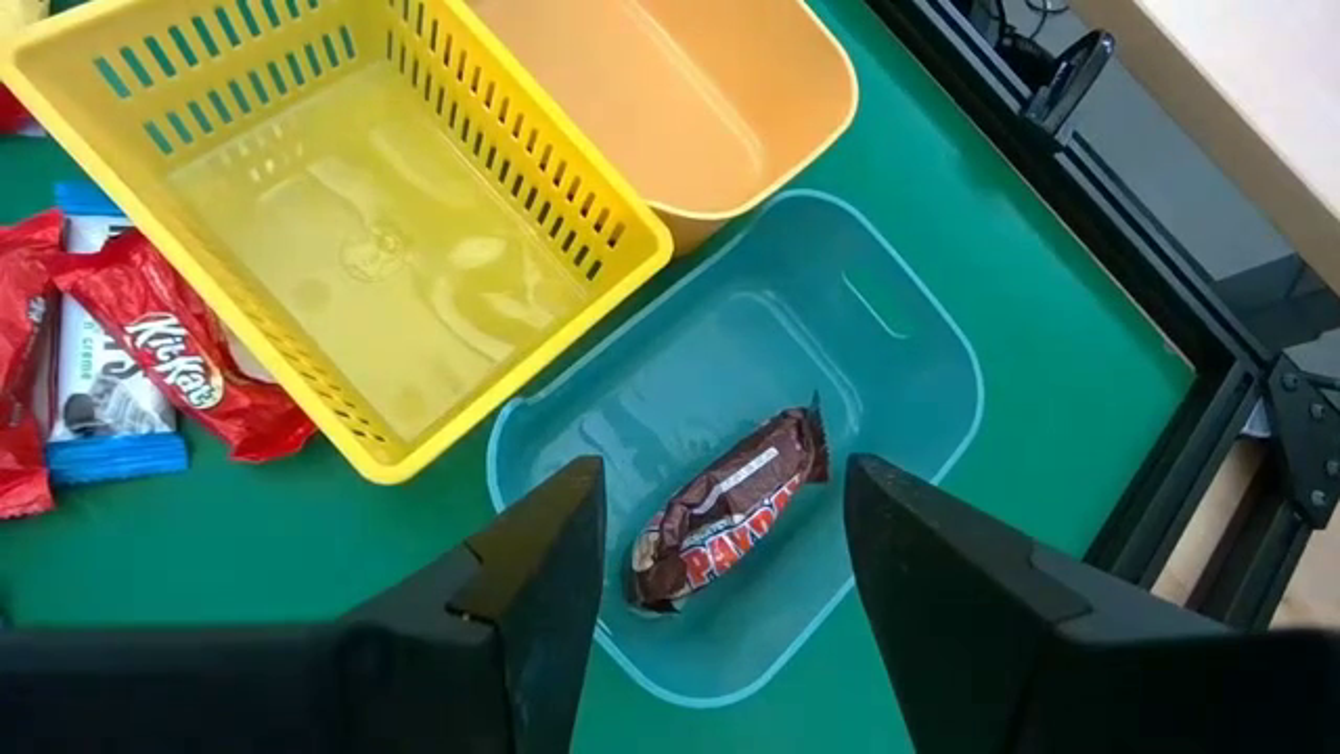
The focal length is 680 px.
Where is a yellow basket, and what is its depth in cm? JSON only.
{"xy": [373, 195], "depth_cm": 24.6}
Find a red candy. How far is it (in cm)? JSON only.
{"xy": [122, 281], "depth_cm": 19.9}
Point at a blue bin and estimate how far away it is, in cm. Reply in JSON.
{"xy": [802, 315], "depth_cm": 27.5}
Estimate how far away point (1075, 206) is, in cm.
33.7
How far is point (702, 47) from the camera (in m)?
0.287
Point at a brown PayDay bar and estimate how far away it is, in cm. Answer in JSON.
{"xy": [719, 516], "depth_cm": 21.8}
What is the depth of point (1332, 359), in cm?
35.2
